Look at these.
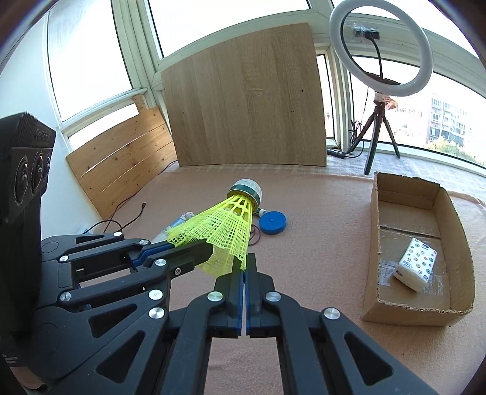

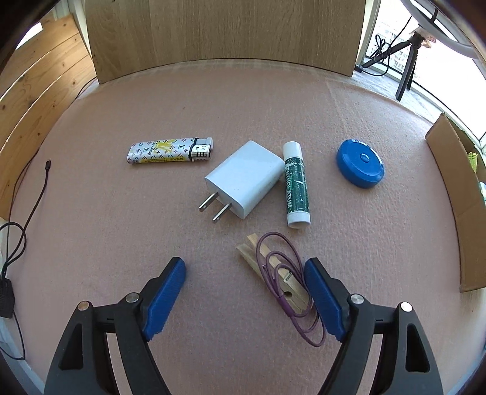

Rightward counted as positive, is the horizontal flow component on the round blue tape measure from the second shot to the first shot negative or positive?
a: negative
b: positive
a

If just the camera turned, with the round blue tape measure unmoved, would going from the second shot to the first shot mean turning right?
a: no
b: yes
b

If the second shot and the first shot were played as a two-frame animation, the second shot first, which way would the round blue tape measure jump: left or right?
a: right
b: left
b

